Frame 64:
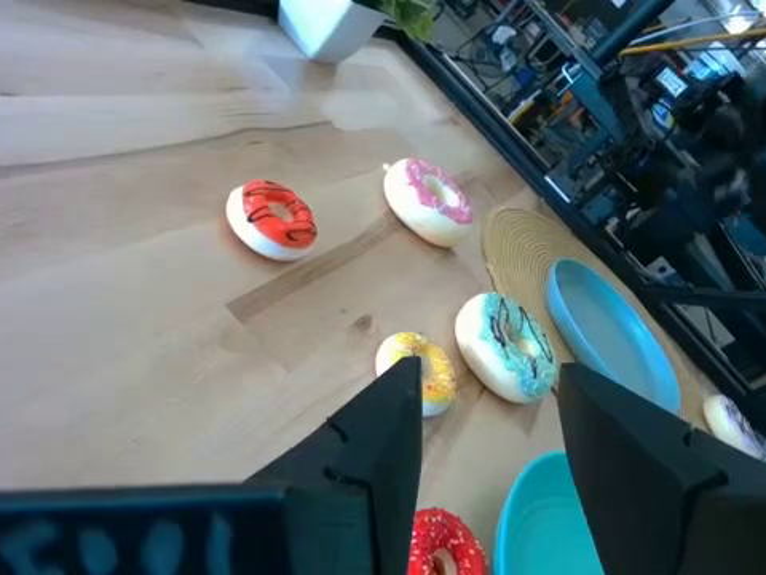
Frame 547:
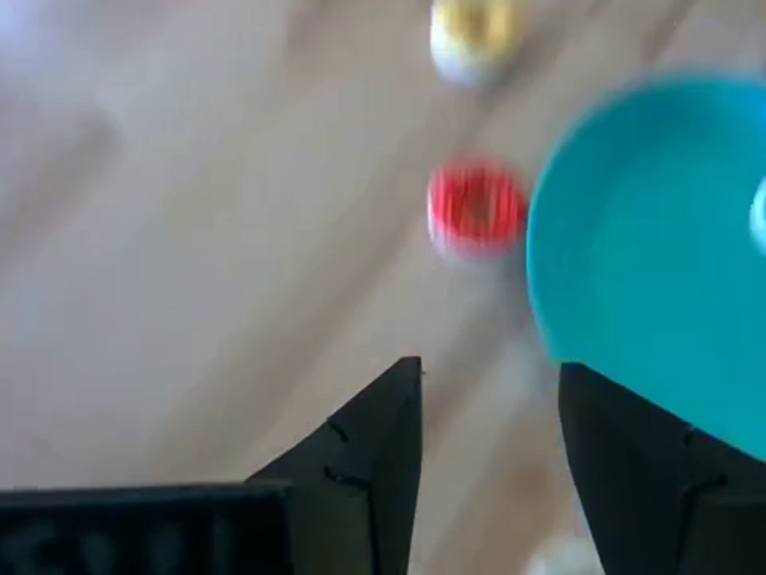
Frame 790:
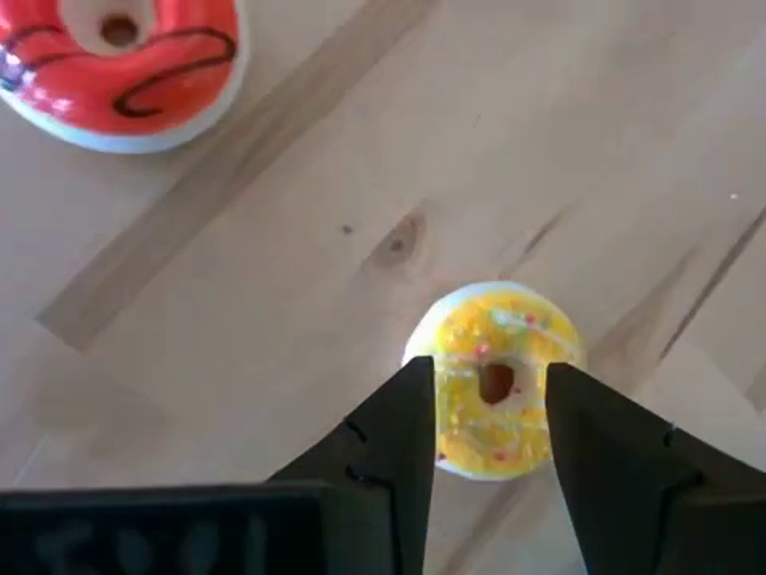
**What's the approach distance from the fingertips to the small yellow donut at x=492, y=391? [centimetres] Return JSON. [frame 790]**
{"result_cm": 2.5}

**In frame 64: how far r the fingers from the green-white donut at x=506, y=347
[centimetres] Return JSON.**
{"result_cm": 24.1}

